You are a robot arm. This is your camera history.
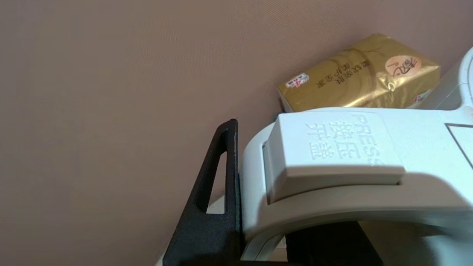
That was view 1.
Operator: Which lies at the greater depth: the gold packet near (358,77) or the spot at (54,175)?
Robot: It's the spot at (54,175).
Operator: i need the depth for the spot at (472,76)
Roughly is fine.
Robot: Looks like 0.10 m.
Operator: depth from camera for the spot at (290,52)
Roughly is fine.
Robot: The camera is 0.34 m from the spot at (290,52).
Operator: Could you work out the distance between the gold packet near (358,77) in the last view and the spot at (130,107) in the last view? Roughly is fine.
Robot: I'd say 0.25 m.
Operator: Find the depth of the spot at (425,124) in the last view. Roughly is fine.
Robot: That's 0.08 m.
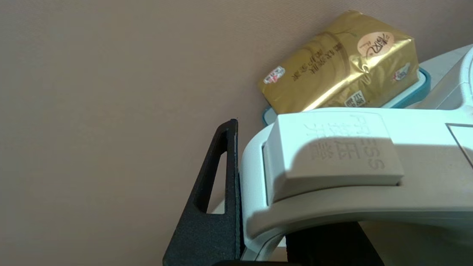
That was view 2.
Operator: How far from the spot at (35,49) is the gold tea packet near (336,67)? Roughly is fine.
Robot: ~0.28 m
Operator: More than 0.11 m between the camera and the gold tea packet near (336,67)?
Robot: Yep.
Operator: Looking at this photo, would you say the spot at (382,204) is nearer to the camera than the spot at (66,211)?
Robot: Yep.
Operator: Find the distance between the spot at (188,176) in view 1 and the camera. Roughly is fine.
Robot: The spot at (188,176) in view 1 sits about 0.44 m away.
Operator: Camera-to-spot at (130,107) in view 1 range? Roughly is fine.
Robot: About 0.33 m.
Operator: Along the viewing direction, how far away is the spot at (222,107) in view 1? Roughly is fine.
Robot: 0.37 m from the camera.
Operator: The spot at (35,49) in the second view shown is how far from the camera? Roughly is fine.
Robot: 0.25 m from the camera.
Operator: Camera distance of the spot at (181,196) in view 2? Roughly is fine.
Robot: Looks like 0.46 m.
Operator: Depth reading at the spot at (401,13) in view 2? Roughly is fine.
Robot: It's 0.39 m away.
